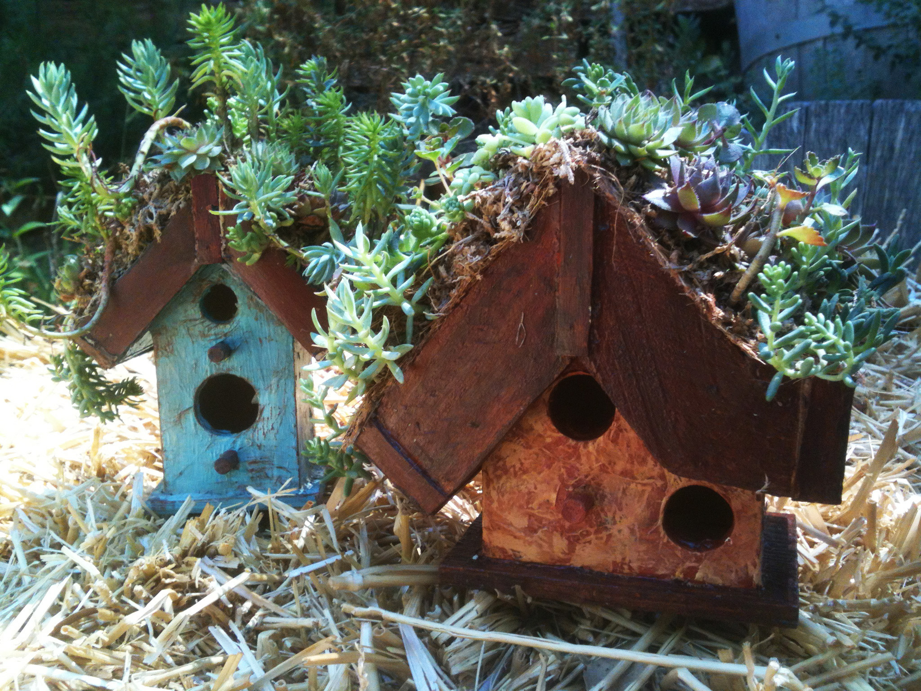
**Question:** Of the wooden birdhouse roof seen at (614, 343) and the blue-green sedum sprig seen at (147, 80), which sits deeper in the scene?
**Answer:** The blue-green sedum sprig.

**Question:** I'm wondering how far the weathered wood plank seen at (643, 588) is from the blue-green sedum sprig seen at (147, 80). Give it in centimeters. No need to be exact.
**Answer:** 39 cm.

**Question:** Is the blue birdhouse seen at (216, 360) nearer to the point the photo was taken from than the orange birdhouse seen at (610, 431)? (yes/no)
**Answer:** No.

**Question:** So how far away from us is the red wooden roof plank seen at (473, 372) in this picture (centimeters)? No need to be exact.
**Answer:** 62 cm.

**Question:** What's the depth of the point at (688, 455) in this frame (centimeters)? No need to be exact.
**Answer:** 60 cm.

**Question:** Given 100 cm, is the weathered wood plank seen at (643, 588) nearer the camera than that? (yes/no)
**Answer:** Yes.

